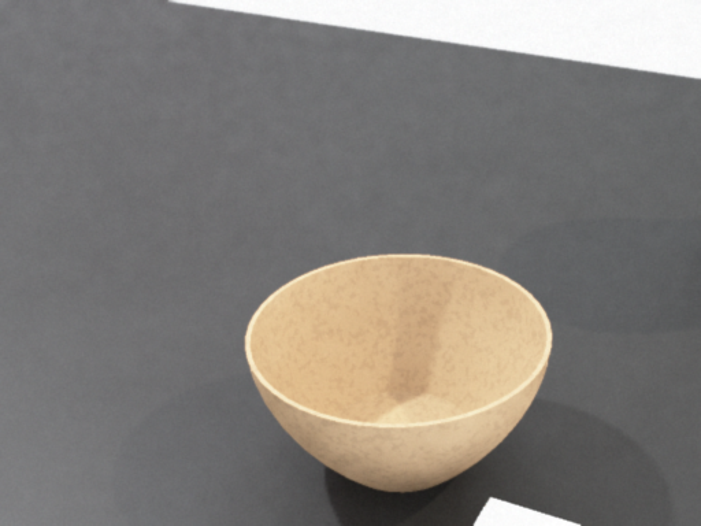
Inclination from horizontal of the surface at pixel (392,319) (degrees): 62 degrees
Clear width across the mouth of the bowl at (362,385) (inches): 3 in
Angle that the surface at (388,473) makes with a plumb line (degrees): 30 degrees
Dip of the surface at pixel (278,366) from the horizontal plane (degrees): 64 degrees
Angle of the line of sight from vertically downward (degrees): 60 degrees
